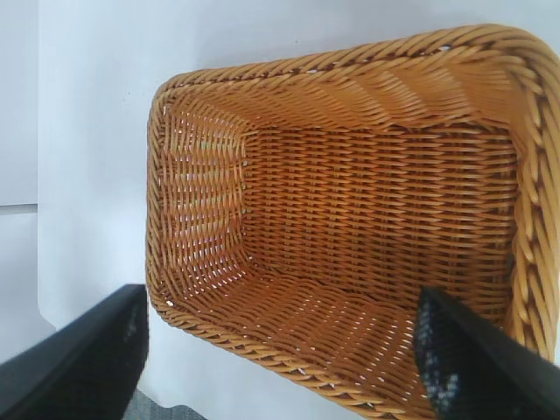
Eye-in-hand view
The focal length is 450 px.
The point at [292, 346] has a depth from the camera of 28 centimetres.
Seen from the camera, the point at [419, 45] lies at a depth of 20 centimetres.
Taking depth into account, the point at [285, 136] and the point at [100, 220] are 31 centimetres apart.
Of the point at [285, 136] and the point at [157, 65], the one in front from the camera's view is the point at [285, 136].
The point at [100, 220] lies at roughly 55 centimetres from the camera.
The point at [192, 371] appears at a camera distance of 47 centimetres.
